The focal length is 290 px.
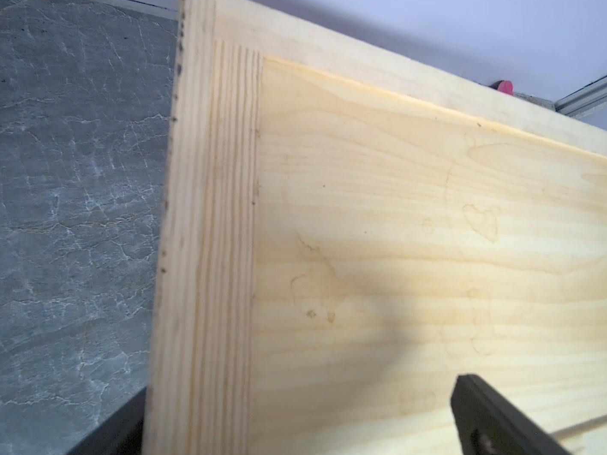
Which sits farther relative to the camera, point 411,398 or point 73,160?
point 73,160

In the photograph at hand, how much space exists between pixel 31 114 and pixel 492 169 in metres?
0.36

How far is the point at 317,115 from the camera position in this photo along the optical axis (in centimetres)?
10.9

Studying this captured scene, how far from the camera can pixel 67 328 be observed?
0.799 ft

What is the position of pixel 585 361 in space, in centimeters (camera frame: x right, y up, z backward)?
(14.3, -6.3, -14.1)

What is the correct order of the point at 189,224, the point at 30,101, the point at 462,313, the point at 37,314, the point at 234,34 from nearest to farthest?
the point at 189,224
the point at 234,34
the point at 462,313
the point at 37,314
the point at 30,101

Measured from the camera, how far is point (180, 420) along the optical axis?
63 mm

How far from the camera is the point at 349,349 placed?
3.72 inches

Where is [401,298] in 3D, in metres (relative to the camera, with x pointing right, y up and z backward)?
(0.037, -0.025, -0.108)

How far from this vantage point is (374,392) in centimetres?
9.5

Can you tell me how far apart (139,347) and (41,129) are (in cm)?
19.8

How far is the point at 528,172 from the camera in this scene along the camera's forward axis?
0.503 ft

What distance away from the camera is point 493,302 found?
0.13m

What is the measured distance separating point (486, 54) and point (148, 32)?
0.48 m

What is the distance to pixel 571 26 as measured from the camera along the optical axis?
0.41 metres

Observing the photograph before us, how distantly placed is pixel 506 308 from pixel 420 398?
0.201ft

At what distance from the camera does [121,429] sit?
75 millimetres

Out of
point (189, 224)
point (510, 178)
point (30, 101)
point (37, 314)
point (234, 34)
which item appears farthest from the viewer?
point (30, 101)

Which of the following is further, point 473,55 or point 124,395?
point 473,55

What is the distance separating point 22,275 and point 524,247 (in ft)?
1.16

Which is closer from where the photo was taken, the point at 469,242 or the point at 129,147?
the point at 469,242

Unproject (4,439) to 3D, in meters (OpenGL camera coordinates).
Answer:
(-0.221, -0.147, -0.221)

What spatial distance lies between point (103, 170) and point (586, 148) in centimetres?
37.5
